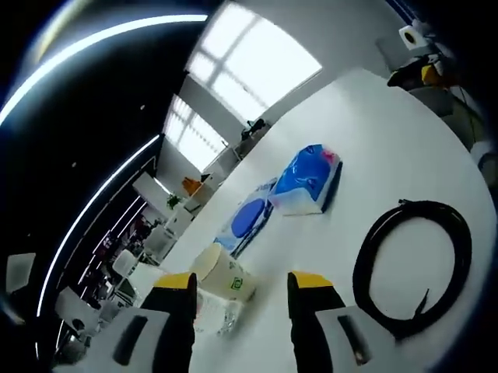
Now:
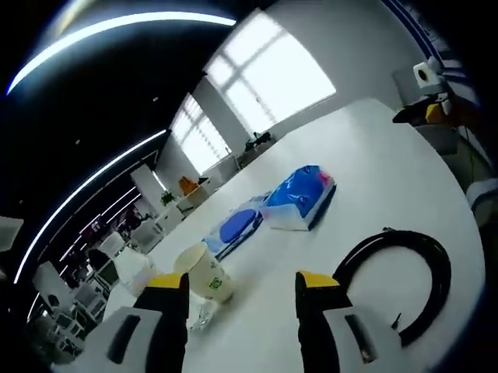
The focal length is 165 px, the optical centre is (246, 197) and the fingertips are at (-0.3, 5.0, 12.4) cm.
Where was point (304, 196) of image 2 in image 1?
[312, 178]
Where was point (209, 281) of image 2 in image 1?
[230, 282]
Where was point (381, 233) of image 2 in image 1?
[399, 206]
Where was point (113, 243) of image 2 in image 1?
[125, 262]
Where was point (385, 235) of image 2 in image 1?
[403, 208]
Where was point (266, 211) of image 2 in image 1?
[275, 199]
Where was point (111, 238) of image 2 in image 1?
[121, 257]
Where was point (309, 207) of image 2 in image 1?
[319, 189]
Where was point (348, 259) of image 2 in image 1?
[369, 238]
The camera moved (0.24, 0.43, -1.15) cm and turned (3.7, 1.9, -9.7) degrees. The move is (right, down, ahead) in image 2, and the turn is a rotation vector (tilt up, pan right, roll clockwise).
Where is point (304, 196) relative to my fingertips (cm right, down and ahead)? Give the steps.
Match in image 1: (312, 178)
Lens distortion: small
With the camera's turn undone = (312, 178) rotated by (-3.7, -1.9, 9.7) degrees = (307, 200)
Shift in y = 200 - 196 = 4 px, too small to triangulate
Estimated depth: about 25.3 cm
Right of the camera: about 9.2 cm
Down from the camera: about 0.0 cm
Offset = (right, down, depth) - fingertips = (9.2, 0.0, 25.3) - (-0.3, 5.0, 12.4) = (9.5, -5.0, 12.9) cm
Between the fingers? no
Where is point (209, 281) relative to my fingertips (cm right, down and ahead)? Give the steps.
Match in image 1: (230, 282)
Lens distortion: too large to triangulate
Estimated depth: about 19.9 cm
Right of the camera: about -5.0 cm
Down from the camera: about 11.5 cm
Offset = (right, down, depth) - fingertips = (-5.0, 11.5, 19.9) - (-0.3, 5.0, 12.4) = (-4.7, 6.5, 7.5) cm
Between the fingers? no
